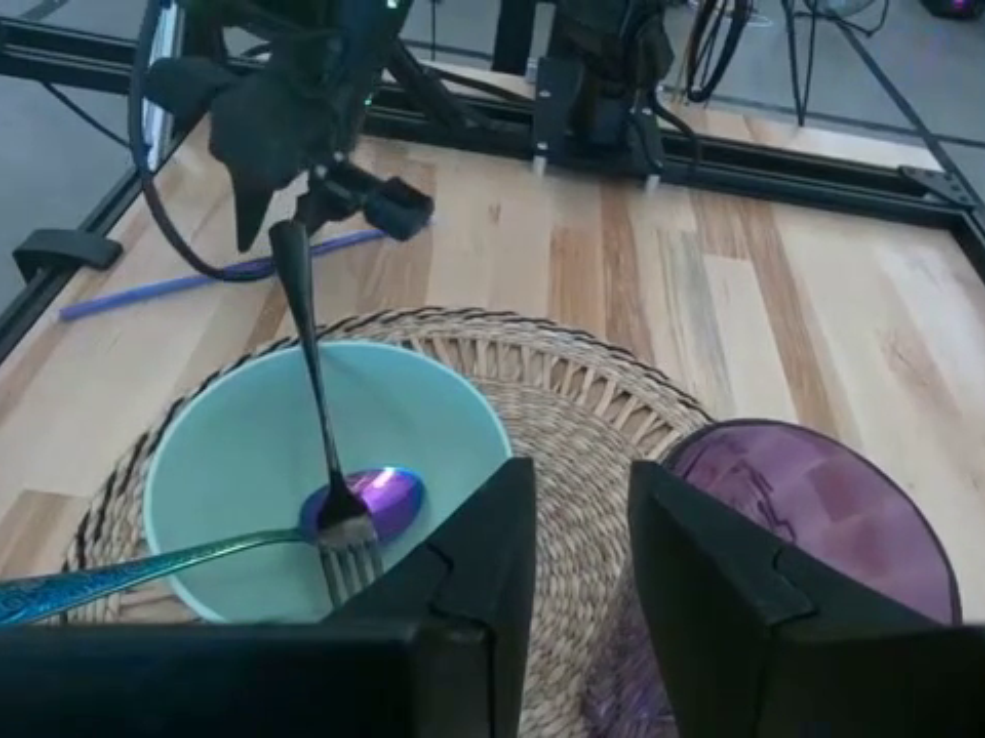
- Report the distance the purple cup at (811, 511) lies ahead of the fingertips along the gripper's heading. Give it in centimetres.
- About 9.1 centimetres along the axis.
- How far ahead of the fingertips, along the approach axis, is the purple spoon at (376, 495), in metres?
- Roughly 0.185 metres.
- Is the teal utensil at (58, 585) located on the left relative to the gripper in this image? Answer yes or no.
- yes
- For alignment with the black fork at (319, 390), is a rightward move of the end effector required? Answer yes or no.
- no
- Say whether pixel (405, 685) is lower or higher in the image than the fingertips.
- Pixel (405, 685) is lower in the image.
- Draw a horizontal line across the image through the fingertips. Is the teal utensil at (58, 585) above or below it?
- The teal utensil at (58, 585) appears below the fingertips in the image.
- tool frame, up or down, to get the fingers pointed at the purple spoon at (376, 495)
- The gripper should go down.
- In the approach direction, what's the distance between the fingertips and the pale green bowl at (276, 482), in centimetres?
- It's 18.4 centimetres.
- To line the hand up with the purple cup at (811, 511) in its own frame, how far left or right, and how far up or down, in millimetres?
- It's 86 millimetres to the right and 62 millimetres down in the gripper's frame.
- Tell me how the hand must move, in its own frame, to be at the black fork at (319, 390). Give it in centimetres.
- The fingertips will meet the black fork at (319, 390) after a gripper-frame move of 10.7 centimetres to the left, 6.3 centimetres down and 19.8 centimetres forward.
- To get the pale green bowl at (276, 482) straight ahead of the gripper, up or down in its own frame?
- Go down.
